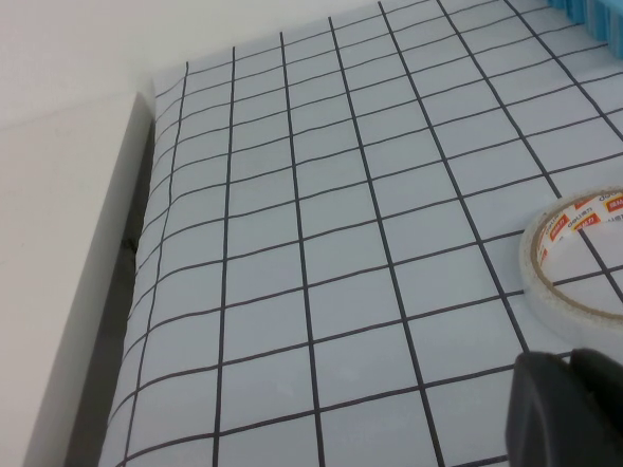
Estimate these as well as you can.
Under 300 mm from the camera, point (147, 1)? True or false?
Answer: false
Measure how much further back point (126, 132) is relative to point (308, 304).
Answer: about 225 mm
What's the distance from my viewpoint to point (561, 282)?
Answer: about 300 mm
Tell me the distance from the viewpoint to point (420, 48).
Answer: about 523 mm
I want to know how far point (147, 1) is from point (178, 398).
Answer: about 410 mm
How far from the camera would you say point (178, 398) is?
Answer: about 309 mm
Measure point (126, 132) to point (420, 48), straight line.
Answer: about 258 mm
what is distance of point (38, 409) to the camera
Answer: about 333 mm
